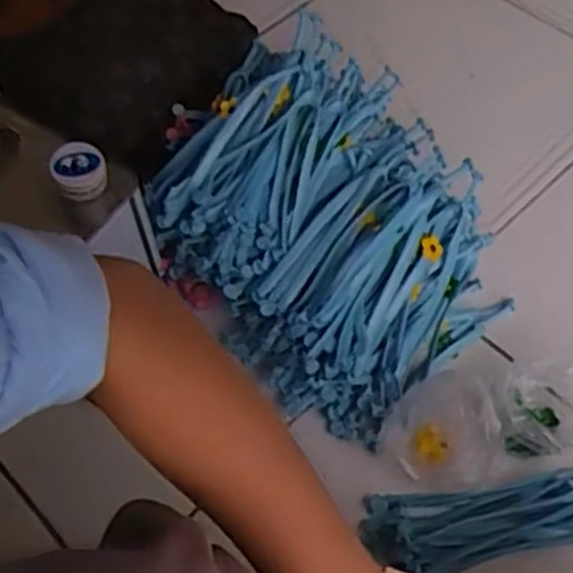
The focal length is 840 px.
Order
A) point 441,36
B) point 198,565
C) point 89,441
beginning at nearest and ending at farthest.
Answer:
point 198,565, point 89,441, point 441,36

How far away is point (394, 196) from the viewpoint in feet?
2.37

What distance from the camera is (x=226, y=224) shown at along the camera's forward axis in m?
0.71

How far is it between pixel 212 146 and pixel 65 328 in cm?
41.5

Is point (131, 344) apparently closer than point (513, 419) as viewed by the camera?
Yes

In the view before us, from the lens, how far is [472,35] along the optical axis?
3.108 ft

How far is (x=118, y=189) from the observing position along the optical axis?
1.931 feet

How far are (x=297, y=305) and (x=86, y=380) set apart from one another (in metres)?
0.38

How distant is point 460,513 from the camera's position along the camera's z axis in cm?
67.9

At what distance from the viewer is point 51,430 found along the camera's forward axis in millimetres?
809

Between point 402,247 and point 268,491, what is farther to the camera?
point 402,247

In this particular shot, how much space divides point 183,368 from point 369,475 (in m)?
0.39

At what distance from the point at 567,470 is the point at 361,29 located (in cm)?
55.8

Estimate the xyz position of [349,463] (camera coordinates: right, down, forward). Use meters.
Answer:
(0.054, 0.152, 0.729)

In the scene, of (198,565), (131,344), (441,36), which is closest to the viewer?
(198,565)

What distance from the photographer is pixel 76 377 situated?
328 millimetres

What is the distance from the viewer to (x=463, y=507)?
26.85 inches

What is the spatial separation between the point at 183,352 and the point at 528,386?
419mm

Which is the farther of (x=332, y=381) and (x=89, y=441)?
(x=89, y=441)

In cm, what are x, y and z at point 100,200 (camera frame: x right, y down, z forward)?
(-13.1, -6.0, 59.0)

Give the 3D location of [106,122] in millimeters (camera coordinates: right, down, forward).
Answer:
(-166, -152, 772)

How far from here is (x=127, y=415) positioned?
1.207ft

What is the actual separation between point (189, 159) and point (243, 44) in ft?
0.52
